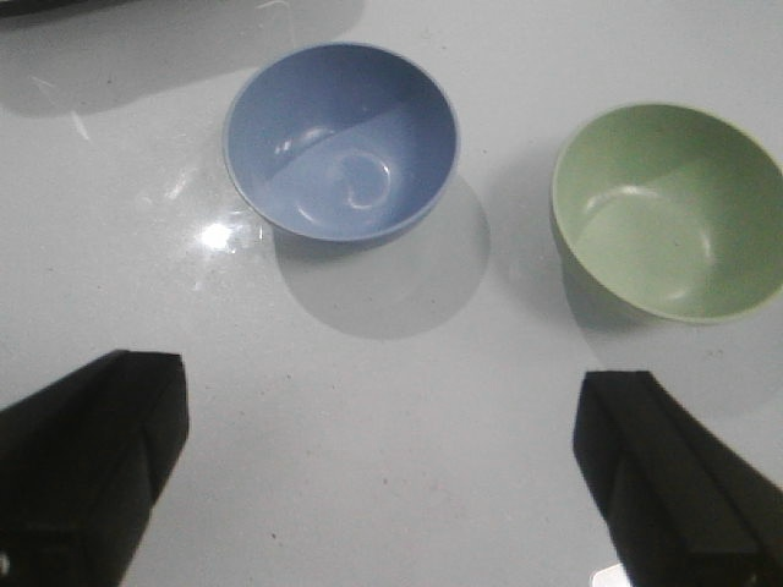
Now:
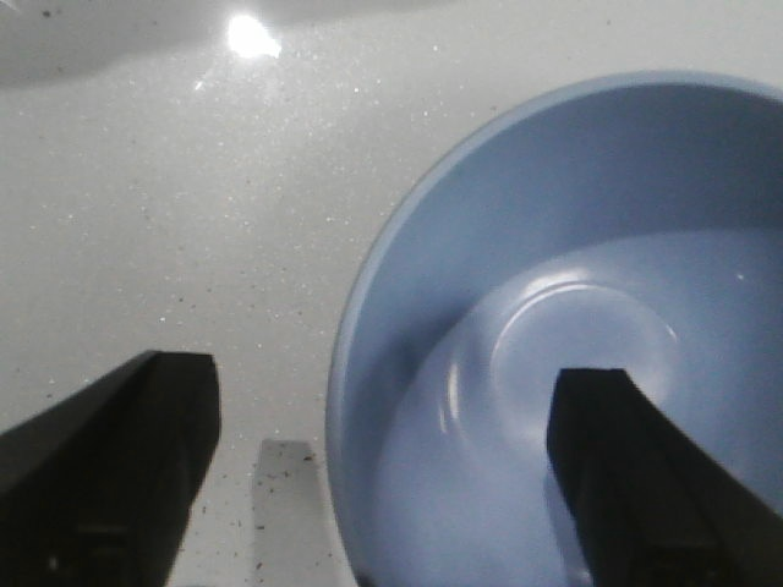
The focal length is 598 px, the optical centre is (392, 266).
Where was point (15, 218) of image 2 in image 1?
[97, 155]
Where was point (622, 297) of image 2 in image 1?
[360, 152]
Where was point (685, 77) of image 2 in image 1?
[334, 44]
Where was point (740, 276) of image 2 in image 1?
[394, 126]
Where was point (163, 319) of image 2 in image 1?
[162, 184]
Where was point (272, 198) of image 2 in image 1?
[207, 135]
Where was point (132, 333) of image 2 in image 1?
[149, 190]
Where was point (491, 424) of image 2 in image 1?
[308, 204]
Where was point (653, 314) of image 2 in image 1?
[374, 157]
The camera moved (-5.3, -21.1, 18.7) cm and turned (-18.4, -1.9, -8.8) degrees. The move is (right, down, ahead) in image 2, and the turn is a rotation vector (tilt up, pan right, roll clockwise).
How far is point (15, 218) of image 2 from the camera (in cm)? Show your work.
Match in image 1: (97, 155)
Lens distortion: small
Corrected for the turn = (97, 155) rotated by (18.4, 1.9, 8.8) degrees = (122, -110)
Parallax in y = -110 - 218 = -328 px
Pixels from centre = -110 - 266 = -376 px
Depth = (focal length × move down - pixels from centre × move ahead) / parallax = (598 × (-21.1) - (-376) × 18.7) / (-328) = (-12617.8 - (-7031.2)) / (-328) = -5586.6 / (-328) = 17.0 cm
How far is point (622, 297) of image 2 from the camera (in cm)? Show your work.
Match in image 1: (360, 152)
Lens distortion: small
Corrected for the turn = (360, 152) rotated by (18.4, 1.9, 8.8) degrees = (413, -70)
Parallax in y = -70 - 297 = -367 px
Pixels from centre = -70 - 266 = -336 px
Depth = (focal length × move down - pixels from centre × move ahead) / parallax = (598 × (-21.1) - (-336) × 18.7) / (-367) = (-12617.8 - (-6283.2)) / (-367) = -6334.6 / (-367) = 17.3 cm
